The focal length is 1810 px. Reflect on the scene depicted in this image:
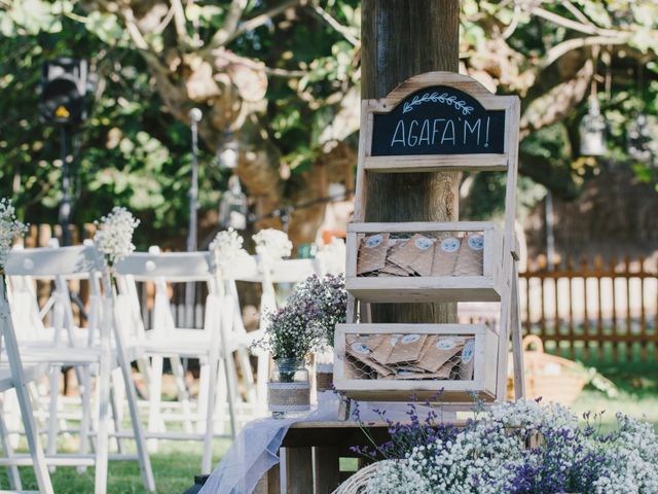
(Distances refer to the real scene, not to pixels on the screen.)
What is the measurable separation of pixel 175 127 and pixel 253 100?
10.5 ft

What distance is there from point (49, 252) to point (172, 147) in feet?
33.7

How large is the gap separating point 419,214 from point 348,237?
0.89 metres

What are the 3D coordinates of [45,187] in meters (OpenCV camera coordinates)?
(-3.11, -0.65, 19.85)

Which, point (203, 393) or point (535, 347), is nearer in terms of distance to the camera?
point (203, 393)

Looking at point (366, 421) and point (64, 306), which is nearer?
point (366, 421)

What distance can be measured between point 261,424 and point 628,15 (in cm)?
1051

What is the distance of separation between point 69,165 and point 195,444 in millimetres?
7968

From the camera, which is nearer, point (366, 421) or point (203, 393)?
point (366, 421)

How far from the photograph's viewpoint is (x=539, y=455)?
4.98 metres

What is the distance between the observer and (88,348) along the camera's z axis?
9.30 meters

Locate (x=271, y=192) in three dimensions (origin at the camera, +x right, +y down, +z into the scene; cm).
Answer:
(-51, -48, 1618)

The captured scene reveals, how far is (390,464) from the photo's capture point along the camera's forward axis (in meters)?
5.05

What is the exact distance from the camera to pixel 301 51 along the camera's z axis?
15.3 m

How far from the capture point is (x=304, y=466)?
6030 mm

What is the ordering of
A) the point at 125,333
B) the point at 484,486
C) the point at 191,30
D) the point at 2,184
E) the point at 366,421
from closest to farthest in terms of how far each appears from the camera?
the point at 484,486 → the point at 366,421 → the point at 125,333 → the point at 191,30 → the point at 2,184

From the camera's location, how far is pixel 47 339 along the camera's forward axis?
35.1 feet

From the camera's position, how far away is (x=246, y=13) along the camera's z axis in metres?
15.2

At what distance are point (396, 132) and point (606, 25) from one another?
8205 mm

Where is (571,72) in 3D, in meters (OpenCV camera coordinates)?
(2.17, -1.56, 16.24)

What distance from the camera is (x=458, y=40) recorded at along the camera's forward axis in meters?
6.76

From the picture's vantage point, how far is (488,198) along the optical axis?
1595 inches

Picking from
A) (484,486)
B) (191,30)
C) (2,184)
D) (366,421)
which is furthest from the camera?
(2,184)
